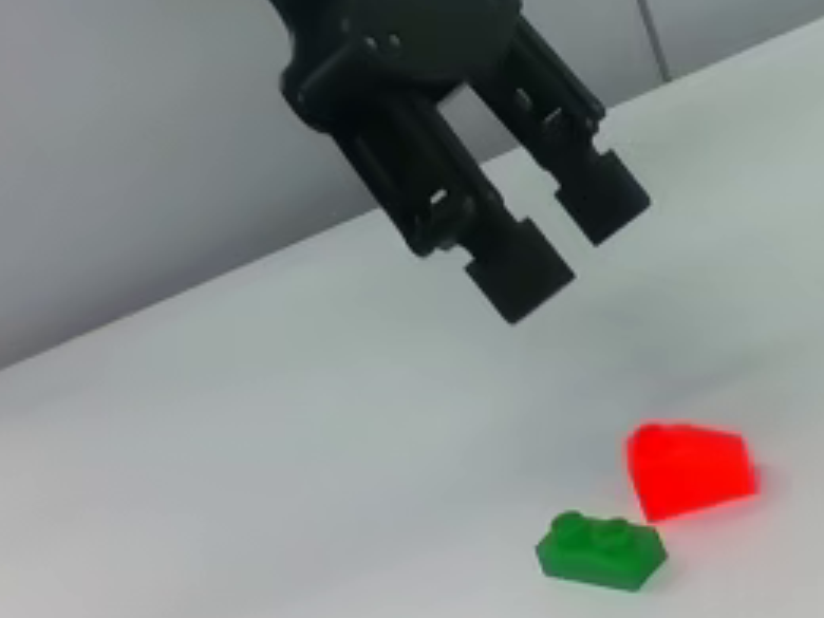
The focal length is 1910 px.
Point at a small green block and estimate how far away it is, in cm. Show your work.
Position in the image: (610, 556)
Edges: (544, 542), (663, 562)
Span in pixels = √((663 − 544)² + (562 − 542)²) = 121 px
Real span ≈ 3.4 cm
Distance from the camera = focal length × real span / span in pixels = 1910 × 3.4 / 121 = 53.7 cm
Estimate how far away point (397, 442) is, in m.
0.623
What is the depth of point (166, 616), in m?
0.574
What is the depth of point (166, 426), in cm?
69.4
